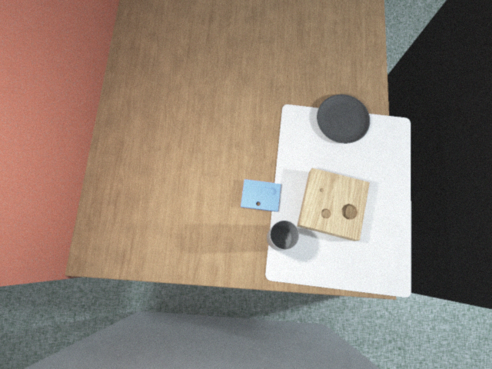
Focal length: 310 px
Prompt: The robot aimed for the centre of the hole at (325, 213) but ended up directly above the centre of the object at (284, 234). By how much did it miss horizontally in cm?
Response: 15.6 cm

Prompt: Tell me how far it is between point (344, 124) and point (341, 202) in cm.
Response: 28.5 cm

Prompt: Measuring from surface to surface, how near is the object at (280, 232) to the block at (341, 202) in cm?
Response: 2.8 cm

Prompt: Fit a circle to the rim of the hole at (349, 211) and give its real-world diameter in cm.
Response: 4.9 cm

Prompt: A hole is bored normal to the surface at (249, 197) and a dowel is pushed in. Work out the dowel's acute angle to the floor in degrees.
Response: 90 degrees

